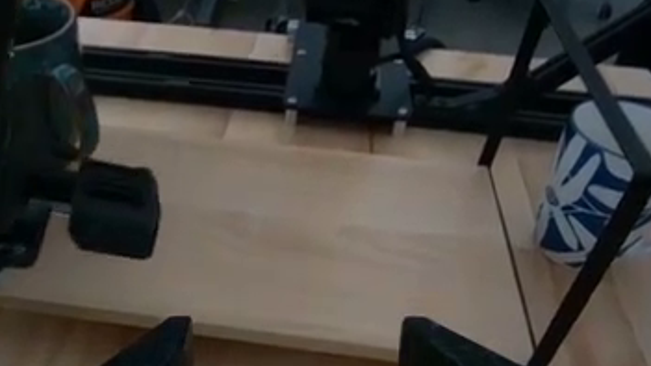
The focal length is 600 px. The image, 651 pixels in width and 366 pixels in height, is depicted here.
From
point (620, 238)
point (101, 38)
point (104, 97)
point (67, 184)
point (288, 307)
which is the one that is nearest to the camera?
point (67, 184)

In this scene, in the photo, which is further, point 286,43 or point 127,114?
point 286,43

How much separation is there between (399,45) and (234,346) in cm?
37.8

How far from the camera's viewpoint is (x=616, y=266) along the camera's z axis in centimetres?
49.1

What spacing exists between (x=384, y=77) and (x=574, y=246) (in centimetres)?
26.4

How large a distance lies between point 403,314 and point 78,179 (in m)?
0.223

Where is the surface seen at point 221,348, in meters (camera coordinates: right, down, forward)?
(-0.068, 0.108, 0.382)

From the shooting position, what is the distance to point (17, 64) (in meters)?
0.347

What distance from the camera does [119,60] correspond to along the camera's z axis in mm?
646

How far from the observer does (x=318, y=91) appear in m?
0.602

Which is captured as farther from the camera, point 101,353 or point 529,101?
point 529,101

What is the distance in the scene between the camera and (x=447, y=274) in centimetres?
39.9

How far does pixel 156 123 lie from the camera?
57.4cm

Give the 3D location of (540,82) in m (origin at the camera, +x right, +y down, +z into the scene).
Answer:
(0.194, -0.090, 0.590)

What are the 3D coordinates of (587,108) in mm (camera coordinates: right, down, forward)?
(176, -49, 440)

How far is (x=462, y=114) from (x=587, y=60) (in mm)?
274

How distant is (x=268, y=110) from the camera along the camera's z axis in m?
0.613

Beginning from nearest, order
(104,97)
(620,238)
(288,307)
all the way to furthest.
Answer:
(620,238)
(288,307)
(104,97)

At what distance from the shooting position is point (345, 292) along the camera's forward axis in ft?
1.233

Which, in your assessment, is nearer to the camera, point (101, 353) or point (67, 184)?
point (67, 184)

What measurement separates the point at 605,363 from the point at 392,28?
32.7 centimetres

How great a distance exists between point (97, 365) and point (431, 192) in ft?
0.886

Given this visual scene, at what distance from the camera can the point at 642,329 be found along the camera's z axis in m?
0.441
